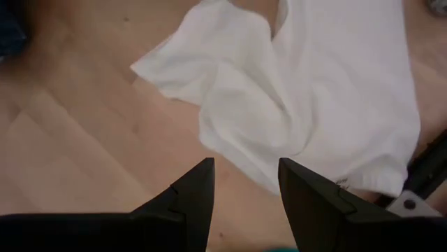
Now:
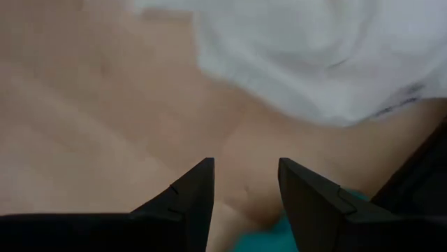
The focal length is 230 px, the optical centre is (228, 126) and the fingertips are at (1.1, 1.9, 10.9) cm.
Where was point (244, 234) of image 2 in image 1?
out of view
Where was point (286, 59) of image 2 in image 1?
[257, 147]
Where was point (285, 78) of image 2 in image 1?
[256, 159]
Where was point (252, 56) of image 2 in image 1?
[235, 141]
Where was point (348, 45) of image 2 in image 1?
[299, 145]
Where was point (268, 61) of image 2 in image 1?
[245, 146]
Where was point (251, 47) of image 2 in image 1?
[234, 135]
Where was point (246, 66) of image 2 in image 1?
[230, 147]
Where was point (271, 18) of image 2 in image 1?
[248, 119]
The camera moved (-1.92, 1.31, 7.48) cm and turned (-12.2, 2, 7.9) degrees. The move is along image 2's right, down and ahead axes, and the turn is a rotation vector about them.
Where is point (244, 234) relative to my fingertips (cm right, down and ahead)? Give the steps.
Same point in image 1: out of view, so can't triangulate
Depth ≈ 21.1 cm
Right of the camera = (x - centre x) * depth / focal length = (244 - 228) * 21.1 / 230 = 1.5 cm
Down from the camera = (y - centre y) * depth / focal length = (234 - 126) * 21.1 / 230 = 9.9 cm
Offset = (right, down, depth) - fingertips = (1.5, 9.9, 21.1) - (1.1, 1.9, 10.9) = (0.4, 8.0, 10.2) cm
Between the fingers? no
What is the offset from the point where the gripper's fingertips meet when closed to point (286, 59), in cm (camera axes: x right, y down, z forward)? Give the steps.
Same point in image 1: (257, 147)
Lens distortion: small
With the camera's turn undone = (257, 147) rotated by (12.2, -2, -7.9) degrees = (248, 94)
Parallax in x = 248 - 286 = -38 px
Pixels from centre = 248 - 228 = 20 px
Depth = (focal length * move right - pixels from centre * move ahead) / parallax = (230 * (-1.92) - 20 * 7.48) / (-38) = (-441.6 - 149.6) / (-38) = -591.2 / (-38) = 15.6 cm
Right of the camera = (x - centre x) * depth / focal length = (286 - 228) * 15.6 / 230 = 3.9 cm
Down from the camera = (y - centre y) * depth / focal length = (59 - 126) * 15.6 / 230 = -4.5 cm
Offset = (right, down, depth) - fingertips = (3.9, -4.5, 15.6) - (1.1, 1.9, 10.9) = (2.8, -6.4, 4.7) cm
Between the fingers? no
